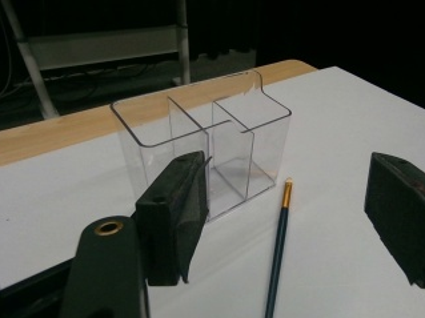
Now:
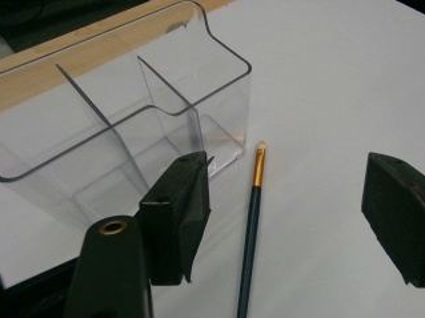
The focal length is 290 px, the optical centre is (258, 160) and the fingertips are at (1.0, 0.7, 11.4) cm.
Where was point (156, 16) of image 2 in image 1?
[230, 79]
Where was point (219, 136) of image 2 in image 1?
[256, 171]
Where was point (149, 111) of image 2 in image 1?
[228, 124]
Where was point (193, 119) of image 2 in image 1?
[250, 140]
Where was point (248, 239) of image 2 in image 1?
[277, 245]
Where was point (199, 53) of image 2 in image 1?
[252, 105]
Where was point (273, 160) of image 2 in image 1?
[297, 192]
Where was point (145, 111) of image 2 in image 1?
[225, 123]
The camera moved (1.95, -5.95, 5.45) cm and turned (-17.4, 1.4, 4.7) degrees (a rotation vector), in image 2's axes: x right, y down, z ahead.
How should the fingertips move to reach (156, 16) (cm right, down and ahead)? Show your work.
Match in image 1: (230, 79)
Lens distortion: small
With the camera's turn undone = (230, 79) rotated by (17.4, -1.4, -4.7) degrees = (207, -25)
Disparity in x = 207 - 156 = 51 px
Pixels from centre = 207 - 258 = -51 px
Depth = (focal length * move right - pixels from centre * move ahead) / disparity = (290 * 1.95 - (-51) * 5.45) / 51 = (565.5 - (-277.95)) / 51 = 843.45 / 51 = 16.5 cm
Right of the camera = (x - centre x) * depth / focal length = (156 - 258) * 16.5 / 290 = -5.8 cm
Down from the camera = (y - centre y) * depth / focal length = (16 - 160) * 16.5 / 290 = -8.2 cm
Offset = (right, down, depth) - fingertips = (-5.8, -8.2, 16.5) - (1.0, 0.7, 11.4) = (-6.8, -8.9, 5.1) cm
Would closing now pinch that exact spot? no
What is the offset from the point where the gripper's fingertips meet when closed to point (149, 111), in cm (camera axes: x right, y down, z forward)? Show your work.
Match in image 1: (228, 124)
Lens distortion: small
With the camera's turn undone = (228, 124) rotated by (17.4, -1.4, -4.7) degrees = (211, 31)
Disparity in y = 31 - 111 = -80 px
Pixels from centre = 31 - 160 = -129 px
Depth = (focal length * move down - pixels from centre * move ahead) / disparity = (290 * (-5.95) - (-129) * 5.45) / (-80) = (-1725.5 - (-703.05)) / (-80) = -1022.45 / (-80) = 12.8 cm
Right of the camera = (x - centre x) * depth / focal length = (149 - 258) * 12.8 / 290 = -4.8 cm
Down from the camera = (y - centre y) * depth / focal length = (111 - 160) * 12.8 / 290 = -2.2 cm
Offset = (right, down, depth) - fingertips = (-4.8, -2.2, 12.8) - (1.0, 0.7, 11.4) = (-5.8, -2.9, 1.4) cm
Would closing now pinch that exact spot? no
